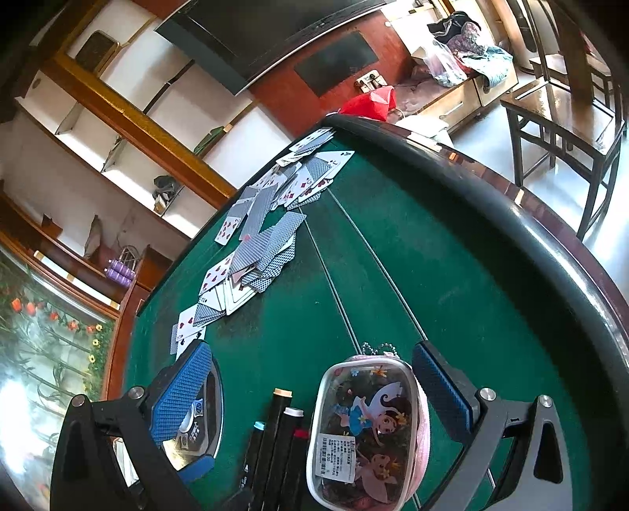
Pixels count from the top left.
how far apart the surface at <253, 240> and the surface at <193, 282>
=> 188 millimeters.
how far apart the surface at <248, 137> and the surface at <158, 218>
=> 743 millimeters.
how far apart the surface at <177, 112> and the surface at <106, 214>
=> 909 millimeters.
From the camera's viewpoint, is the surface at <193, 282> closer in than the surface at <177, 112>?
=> Yes.
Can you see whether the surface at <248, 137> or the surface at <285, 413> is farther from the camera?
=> The surface at <248, 137>.
